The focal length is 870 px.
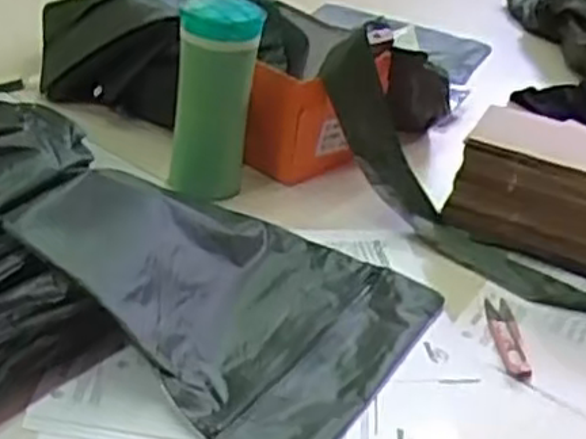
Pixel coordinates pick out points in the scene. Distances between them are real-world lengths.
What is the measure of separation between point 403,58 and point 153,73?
0.895 feet

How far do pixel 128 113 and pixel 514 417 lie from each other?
0.535 meters

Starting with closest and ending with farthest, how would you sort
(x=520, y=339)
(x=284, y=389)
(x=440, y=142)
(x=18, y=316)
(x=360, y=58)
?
(x=18, y=316) → (x=284, y=389) → (x=520, y=339) → (x=360, y=58) → (x=440, y=142)

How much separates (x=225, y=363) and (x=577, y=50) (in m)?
0.957

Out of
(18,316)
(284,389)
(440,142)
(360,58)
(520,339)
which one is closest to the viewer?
(18,316)

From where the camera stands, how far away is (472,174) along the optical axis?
2.856 feet

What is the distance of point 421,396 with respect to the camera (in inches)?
25.78

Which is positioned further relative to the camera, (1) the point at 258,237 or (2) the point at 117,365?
(1) the point at 258,237

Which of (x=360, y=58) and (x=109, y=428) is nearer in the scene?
(x=109, y=428)

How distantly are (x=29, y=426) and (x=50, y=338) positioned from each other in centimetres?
6.0

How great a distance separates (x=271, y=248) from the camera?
0.784 metres

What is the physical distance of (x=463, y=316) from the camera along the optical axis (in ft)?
2.462

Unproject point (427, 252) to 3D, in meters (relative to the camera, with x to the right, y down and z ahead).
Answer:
(0.127, 0.031, 0.828)

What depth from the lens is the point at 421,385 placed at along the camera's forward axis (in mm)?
665

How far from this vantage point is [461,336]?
2.400 feet

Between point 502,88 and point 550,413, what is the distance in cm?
84.3

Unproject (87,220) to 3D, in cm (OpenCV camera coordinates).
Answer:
(-15.1, 0.1, 63.3)

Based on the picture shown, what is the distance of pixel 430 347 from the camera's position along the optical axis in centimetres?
70.7

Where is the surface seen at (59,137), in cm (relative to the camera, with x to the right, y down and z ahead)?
(-20.5, -7.2, 75.5)

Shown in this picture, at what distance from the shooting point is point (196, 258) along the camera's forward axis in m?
0.703

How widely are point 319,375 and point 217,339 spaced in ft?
0.268

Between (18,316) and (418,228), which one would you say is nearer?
(18,316)

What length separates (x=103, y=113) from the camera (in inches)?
36.80
